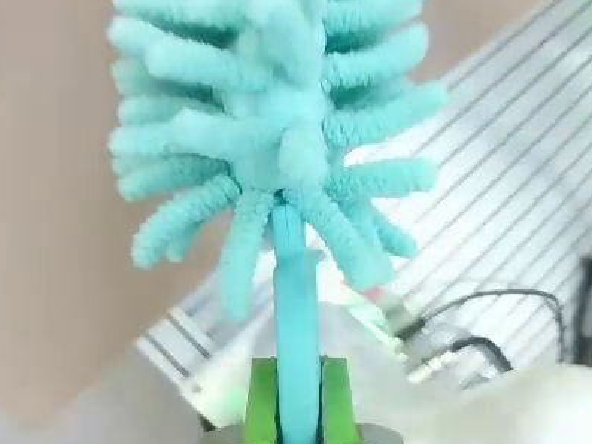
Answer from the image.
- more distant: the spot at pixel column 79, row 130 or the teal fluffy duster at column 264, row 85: spot at pixel column 79, row 130
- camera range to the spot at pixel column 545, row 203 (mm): 638
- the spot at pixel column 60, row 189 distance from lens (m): 0.355
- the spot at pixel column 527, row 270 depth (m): 0.641
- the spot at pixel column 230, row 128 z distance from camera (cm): 10.8
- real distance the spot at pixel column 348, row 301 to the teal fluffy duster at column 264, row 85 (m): 0.475
